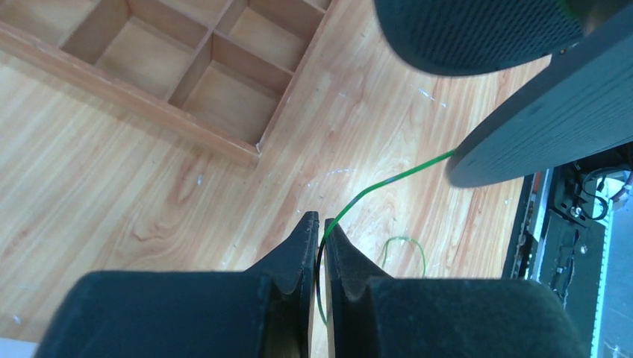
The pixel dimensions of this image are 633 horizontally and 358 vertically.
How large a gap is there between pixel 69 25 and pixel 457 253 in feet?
1.490

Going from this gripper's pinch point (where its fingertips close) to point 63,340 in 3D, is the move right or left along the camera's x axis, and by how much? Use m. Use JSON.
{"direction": "left", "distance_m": 0.024}

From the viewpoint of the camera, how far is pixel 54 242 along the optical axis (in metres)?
0.254

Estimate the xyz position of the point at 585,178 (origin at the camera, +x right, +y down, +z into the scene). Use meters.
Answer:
(0.371, -0.005, 0.449)

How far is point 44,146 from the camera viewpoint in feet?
0.873

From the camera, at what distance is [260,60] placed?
11.67 inches

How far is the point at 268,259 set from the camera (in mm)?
92

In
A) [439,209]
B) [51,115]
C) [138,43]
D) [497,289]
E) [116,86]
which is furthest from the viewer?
[439,209]

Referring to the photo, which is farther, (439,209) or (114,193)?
(439,209)

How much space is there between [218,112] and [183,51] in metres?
0.072

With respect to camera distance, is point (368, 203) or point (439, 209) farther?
point (439, 209)

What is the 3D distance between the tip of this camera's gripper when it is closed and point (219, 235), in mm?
175

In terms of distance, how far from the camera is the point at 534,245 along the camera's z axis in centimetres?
41.1

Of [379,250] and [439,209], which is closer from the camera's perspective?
[379,250]

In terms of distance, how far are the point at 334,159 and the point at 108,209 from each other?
0.215 m

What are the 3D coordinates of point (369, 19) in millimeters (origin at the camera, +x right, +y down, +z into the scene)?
(61, -207, 409)

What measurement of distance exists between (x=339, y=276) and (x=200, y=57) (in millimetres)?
273

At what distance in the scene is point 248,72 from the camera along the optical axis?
1.059 feet

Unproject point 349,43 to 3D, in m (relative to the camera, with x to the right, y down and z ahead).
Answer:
(0.033, -0.168, 0.389)

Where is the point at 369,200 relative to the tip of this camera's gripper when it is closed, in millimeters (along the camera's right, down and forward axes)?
(52, 1, 202)

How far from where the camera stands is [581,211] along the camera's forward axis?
441mm

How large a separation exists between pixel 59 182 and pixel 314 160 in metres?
0.225

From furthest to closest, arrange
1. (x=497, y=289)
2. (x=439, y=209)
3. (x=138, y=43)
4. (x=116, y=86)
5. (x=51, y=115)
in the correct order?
(x=439, y=209), (x=138, y=43), (x=51, y=115), (x=116, y=86), (x=497, y=289)

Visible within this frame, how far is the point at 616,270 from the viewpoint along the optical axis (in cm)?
44.3

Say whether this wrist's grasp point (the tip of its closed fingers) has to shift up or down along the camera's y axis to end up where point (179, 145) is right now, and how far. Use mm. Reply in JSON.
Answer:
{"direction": "up", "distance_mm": 53}

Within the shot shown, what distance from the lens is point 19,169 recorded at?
257mm

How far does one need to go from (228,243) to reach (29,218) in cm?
15.4
